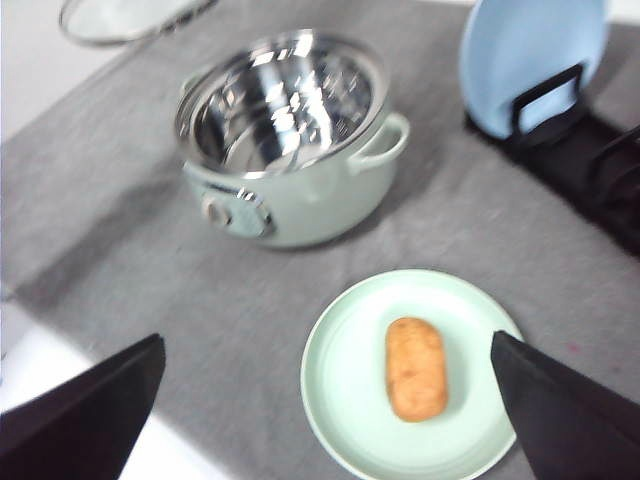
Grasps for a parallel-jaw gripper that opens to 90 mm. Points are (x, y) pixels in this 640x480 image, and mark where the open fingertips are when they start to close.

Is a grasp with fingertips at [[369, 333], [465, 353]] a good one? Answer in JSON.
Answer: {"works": true}

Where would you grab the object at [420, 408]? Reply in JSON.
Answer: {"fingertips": [[375, 371], [458, 369]]}

